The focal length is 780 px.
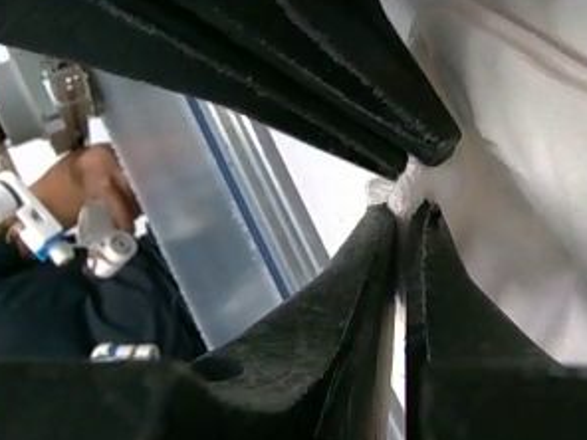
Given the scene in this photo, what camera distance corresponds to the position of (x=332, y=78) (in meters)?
0.124

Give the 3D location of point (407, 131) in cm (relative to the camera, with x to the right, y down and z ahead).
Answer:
(2.0, -1.5, 13.3)

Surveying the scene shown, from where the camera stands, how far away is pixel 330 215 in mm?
277

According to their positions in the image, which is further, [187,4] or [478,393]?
[187,4]

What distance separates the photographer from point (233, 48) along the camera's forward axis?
0.121 metres

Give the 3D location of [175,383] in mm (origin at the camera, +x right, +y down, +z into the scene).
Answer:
(-5, 7, 39)

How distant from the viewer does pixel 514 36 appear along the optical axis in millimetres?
130

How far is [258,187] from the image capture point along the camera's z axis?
345 millimetres

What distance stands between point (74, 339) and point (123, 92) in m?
0.601

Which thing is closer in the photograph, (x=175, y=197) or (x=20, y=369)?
(x=20, y=369)

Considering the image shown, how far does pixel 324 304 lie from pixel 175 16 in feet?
0.157

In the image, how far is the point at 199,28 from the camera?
11.7 cm

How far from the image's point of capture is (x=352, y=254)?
11.8 cm

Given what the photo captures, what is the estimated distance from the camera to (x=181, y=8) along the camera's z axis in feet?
0.381

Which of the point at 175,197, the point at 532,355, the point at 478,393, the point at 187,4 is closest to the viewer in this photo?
the point at 478,393

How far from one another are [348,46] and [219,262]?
1.343ft

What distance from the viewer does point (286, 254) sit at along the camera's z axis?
35.6 cm

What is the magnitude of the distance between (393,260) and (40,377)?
3.66 inches

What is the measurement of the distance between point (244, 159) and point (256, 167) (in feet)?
0.043

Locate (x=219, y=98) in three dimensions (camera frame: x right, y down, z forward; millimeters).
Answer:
(-11, -19, 126)

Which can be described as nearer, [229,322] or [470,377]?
[470,377]

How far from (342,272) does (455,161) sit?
0.233ft

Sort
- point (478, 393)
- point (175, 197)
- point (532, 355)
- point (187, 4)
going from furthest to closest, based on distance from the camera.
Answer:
point (175, 197)
point (187, 4)
point (532, 355)
point (478, 393)
